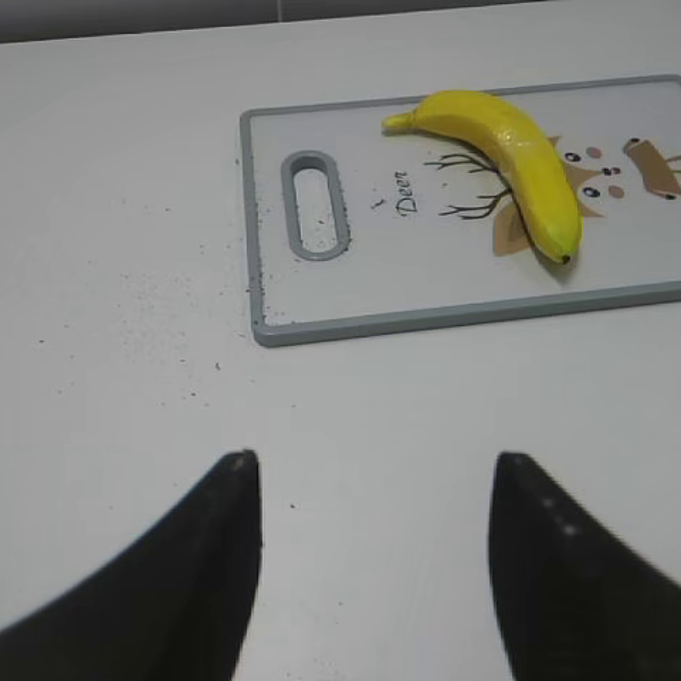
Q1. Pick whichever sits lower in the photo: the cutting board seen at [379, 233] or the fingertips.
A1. the fingertips

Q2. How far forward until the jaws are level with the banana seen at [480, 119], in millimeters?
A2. 403 mm

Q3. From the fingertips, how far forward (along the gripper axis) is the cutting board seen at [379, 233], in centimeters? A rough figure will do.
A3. 35 cm

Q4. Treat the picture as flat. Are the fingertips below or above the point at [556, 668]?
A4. above

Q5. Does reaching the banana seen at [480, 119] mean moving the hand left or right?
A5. right

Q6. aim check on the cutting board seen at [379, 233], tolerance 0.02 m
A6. no

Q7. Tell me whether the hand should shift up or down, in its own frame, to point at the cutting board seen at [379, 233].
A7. down

